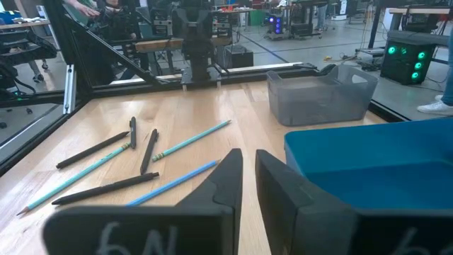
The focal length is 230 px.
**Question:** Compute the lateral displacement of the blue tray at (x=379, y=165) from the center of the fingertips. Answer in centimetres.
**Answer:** Right by 21.2 centimetres.

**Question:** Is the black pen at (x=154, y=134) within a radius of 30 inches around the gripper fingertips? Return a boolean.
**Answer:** True

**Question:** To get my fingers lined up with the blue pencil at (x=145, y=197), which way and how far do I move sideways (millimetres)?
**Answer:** Left by 121 millimetres.

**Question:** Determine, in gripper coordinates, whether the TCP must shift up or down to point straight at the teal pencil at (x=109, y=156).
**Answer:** Down.

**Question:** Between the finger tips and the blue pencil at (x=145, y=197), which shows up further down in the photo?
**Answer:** The blue pencil at (x=145, y=197).

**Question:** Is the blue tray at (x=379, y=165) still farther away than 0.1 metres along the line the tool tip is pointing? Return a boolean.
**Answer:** True

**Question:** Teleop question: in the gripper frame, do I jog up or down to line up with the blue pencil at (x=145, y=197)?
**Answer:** Down.

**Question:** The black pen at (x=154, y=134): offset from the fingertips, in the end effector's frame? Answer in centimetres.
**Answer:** Left by 15.7 centimetres, down by 12.4 centimetres, forward by 33.4 centimetres.

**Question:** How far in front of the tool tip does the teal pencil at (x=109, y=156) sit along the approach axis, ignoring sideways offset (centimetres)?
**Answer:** 26.7 centimetres.

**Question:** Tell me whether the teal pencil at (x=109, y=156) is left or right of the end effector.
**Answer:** Left.

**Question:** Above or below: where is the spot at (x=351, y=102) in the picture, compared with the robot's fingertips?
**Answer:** Above.

